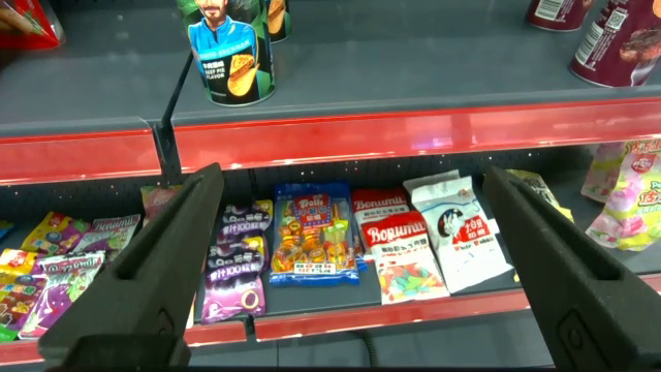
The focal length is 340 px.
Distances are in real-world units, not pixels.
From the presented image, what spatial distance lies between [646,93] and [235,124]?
36.9 centimetres

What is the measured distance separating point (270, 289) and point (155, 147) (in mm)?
398

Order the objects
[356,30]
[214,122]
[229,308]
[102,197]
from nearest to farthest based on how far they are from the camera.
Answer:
1. [214,122]
2. [356,30]
3. [229,308]
4. [102,197]

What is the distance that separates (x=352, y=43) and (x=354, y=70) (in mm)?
67

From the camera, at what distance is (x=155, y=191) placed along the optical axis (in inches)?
29.32

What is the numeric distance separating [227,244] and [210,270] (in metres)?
0.06

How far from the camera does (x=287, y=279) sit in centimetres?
61.6

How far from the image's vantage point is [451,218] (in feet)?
2.22

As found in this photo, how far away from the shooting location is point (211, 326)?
58.5cm

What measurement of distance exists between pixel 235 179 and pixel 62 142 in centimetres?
45.4

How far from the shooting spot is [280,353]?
924 millimetres

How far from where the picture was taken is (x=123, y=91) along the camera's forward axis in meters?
0.33

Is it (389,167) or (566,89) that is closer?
(566,89)

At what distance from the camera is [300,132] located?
0.29 m

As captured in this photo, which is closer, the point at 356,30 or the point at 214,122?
the point at 214,122

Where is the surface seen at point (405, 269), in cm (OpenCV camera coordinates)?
(14.1, 14.2, 63.2)

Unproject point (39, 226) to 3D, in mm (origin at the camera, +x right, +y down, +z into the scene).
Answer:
(-606, 71, 715)

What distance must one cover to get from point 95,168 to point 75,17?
31.1 centimetres

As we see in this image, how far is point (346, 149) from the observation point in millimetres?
300

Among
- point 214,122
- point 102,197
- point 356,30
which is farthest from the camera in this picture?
point 102,197

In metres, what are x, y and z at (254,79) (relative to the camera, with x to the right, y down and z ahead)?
(-0.064, -0.097, 0.290)

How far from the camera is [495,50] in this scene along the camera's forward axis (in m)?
0.38

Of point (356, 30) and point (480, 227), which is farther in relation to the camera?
point (480, 227)
